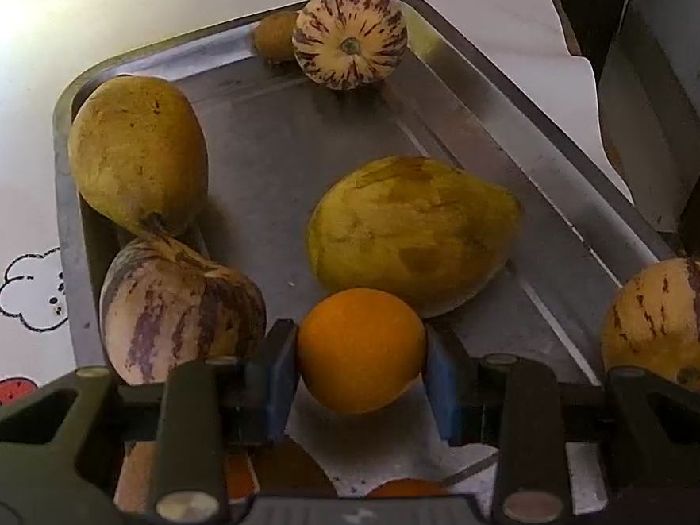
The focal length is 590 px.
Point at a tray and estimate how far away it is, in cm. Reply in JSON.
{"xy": [276, 136], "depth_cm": 26.0}
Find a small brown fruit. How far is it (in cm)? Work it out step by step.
Location: (276, 36)
Edges: (272, 67), (276, 11)
Size in the image = √((276 - 272)² + (67 - 11)²) = 56 px
True size ≈ 2.9 cm
Depth = focal length · true size / size in the image = 590 · 2.9 / 56 = 30.6 cm
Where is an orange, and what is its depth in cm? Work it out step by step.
Location: (360, 350)
Edges: (361, 287), (361, 414)
Size in the image = 414 - 287 = 127 px
True size ≈ 3.1 cm
Depth = focal length · true size / size in the image = 590 · 3.1 / 127 = 14.4 cm
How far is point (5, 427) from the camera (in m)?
0.07
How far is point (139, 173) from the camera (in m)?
0.19
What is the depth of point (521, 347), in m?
0.19
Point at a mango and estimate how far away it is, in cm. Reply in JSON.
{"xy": [411, 233], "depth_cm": 16.3}
